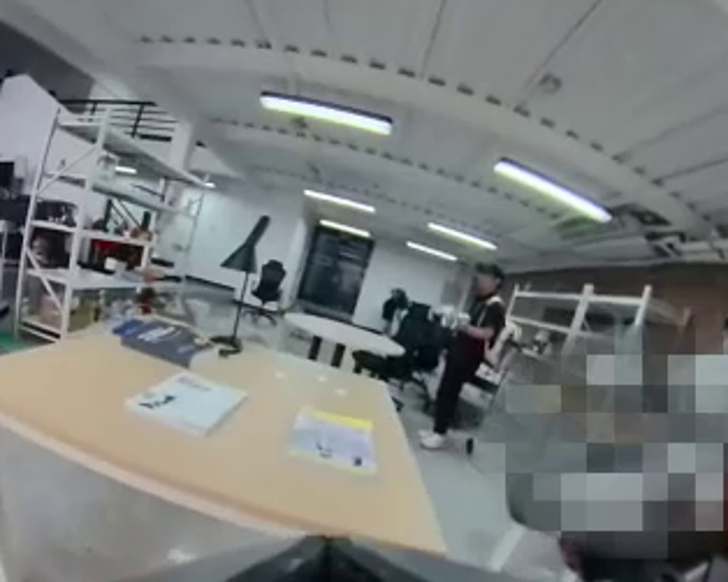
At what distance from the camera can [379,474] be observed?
62.8cm

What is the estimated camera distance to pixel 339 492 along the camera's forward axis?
52.4 centimetres

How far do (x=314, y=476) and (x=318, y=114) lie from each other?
307.4 cm

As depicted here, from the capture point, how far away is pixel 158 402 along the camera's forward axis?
2.012ft

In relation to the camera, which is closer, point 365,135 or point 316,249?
point 365,135

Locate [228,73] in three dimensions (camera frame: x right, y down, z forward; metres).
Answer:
(-1.239, -2.181, 3.132)

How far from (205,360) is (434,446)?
7.826 feet

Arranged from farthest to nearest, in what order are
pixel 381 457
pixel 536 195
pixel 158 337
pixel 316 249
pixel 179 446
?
pixel 316 249
pixel 536 195
pixel 158 337
pixel 381 457
pixel 179 446

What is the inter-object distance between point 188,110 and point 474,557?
5.01 metres

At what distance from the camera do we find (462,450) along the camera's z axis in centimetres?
291.7

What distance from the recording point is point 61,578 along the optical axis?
59.3 centimetres

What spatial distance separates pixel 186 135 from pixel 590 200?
14.379 ft

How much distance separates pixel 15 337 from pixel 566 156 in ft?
15.31

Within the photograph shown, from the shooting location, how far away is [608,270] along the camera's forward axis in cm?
428.3

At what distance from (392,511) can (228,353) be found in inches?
31.98

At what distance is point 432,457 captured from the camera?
2.55 meters

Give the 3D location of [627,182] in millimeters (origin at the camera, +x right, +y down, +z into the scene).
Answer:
(2296, -1037, 2799)

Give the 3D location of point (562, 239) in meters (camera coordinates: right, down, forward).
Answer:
(2.681, -0.763, 4.620)

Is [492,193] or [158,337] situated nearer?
[158,337]

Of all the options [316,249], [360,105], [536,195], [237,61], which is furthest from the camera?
[316,249]

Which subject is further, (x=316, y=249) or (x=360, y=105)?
(x=316, y=249)

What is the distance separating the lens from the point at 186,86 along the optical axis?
3.48m

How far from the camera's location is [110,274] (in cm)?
302.6
